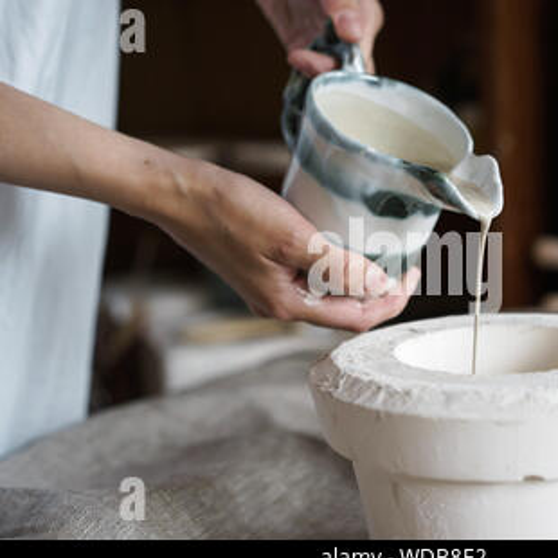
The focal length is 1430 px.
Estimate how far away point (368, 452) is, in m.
0.778
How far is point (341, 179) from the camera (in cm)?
87.1
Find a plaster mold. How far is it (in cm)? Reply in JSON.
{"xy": [508, 425], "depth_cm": 74.1}
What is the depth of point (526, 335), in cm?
89.6
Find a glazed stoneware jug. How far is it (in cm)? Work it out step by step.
Location: (373, 175)
Opposite edges: (287, 87), (479, 218)
Size in the image = √((479 - 287)² + (218 - 87)²) = 232 px
Real size ≈ 14.4 cm
Depth = focal length · real size / size in the image = 1430 · 14.4 / 232 = 88.8 cm
